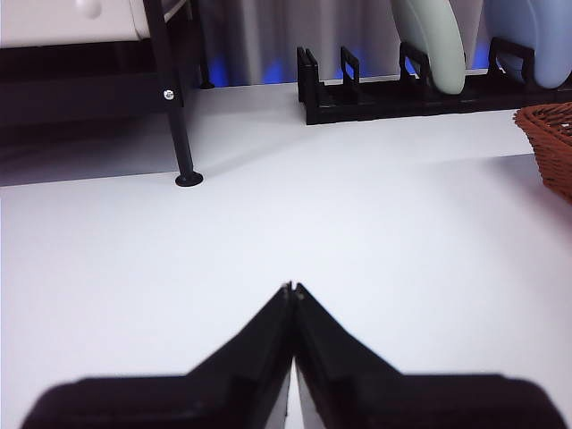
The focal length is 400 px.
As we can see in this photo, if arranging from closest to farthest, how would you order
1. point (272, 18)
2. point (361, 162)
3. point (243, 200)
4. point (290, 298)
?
point (290, 298) → point (243, 200) → point (361, 162) → point (272, 18)

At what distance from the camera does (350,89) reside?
0.603 meters

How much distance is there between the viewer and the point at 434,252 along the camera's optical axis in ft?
1.027

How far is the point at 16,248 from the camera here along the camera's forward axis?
33.8cm

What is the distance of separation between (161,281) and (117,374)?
0.253 ft

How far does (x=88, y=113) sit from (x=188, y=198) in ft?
0.368

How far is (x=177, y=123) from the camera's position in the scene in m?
0.378

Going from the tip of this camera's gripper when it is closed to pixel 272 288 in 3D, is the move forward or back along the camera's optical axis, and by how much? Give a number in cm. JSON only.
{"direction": "forward", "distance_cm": 15.4}

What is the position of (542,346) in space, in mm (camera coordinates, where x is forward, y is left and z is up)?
(238, -146, -77)

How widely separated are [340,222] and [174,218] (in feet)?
0.489

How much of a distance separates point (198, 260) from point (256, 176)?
0.142 m

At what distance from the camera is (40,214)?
15.00 inches

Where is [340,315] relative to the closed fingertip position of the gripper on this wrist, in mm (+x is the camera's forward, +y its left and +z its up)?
(131, -31, -38)

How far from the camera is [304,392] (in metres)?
0.100

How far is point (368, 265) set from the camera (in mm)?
303

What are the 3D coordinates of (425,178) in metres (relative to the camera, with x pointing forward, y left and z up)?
(0.412, -0.135, 0.037)

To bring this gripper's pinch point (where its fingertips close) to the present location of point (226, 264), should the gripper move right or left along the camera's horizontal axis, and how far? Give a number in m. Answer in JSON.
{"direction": "left", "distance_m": 0.051}

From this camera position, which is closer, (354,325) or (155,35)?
(354,325)

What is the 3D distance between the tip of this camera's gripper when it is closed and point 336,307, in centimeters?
14.3

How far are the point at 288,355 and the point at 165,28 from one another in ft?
1.054

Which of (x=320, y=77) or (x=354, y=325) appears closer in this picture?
(x=354, y=325)

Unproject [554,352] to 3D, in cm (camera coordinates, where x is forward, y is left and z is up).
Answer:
(23.4, -15.0, -7.9)

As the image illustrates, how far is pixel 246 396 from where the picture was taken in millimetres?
64

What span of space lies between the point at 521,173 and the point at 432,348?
25.6 cm

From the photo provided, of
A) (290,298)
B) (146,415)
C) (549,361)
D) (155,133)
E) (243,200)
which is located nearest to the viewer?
(146,415)

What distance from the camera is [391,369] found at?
80mm

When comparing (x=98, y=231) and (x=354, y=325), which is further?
(x=98, y=231)
